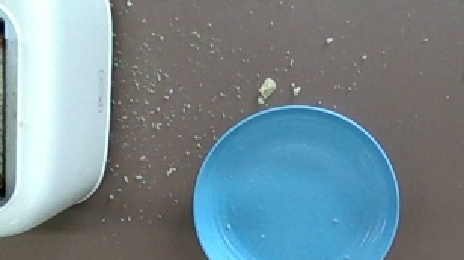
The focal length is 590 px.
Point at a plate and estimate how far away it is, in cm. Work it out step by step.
Location: (299, 194)
Edge pixels: (195, 205), (398, 205)
Apparent span = 398 − 195 = 203 px
True span ≈ 19.6 cm
Distance = focal length × true span / apparent span = 590 × 19.6 / 203 = 57.0 cm
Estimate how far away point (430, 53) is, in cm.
55.8
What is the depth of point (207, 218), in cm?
57.1
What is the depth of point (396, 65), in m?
0.560
